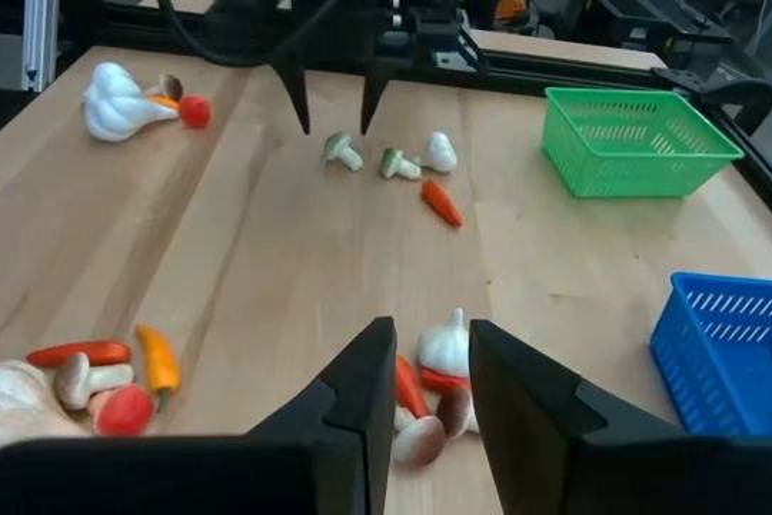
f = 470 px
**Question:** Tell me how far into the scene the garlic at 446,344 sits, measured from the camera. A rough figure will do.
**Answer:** Approx. 28 cm.

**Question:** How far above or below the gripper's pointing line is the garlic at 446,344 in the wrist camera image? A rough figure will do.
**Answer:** 9 cm down.

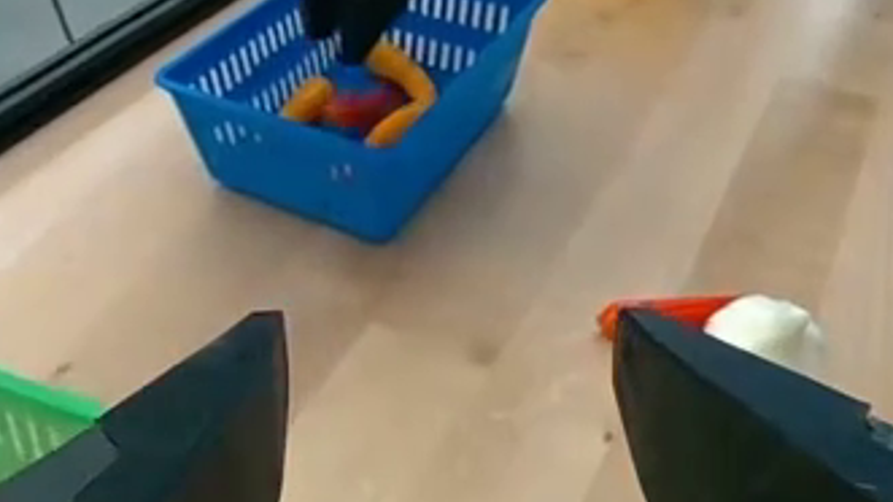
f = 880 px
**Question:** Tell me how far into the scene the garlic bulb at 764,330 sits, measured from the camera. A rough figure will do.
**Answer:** Approx. 28 cm.

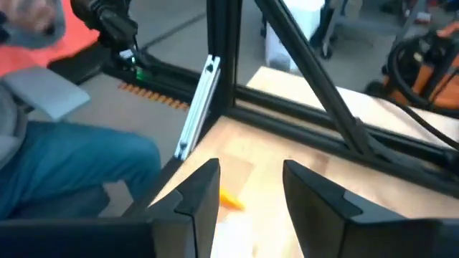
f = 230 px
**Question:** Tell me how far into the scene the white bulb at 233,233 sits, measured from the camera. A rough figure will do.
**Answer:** Approx. 24 cm.

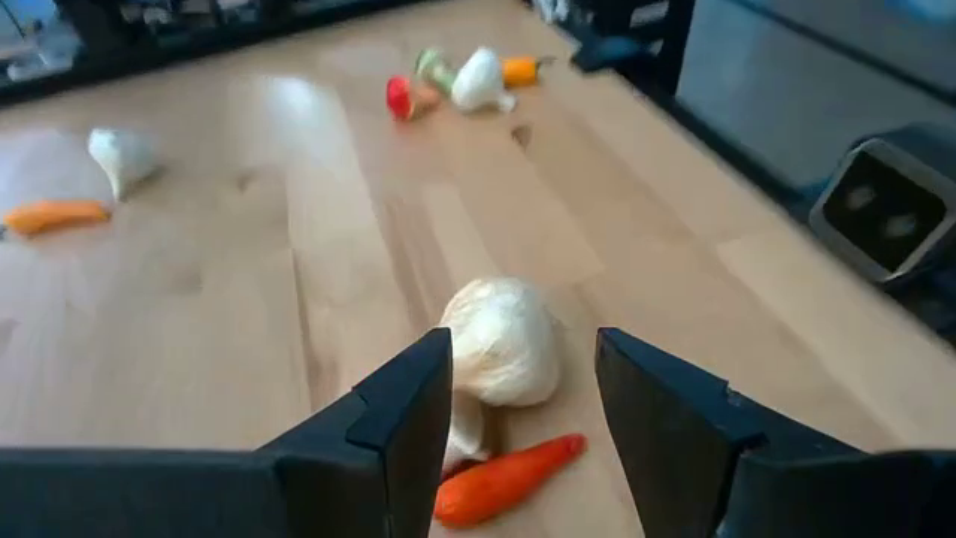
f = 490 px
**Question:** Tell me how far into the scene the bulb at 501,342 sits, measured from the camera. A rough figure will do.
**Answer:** Approx. 15 cm.

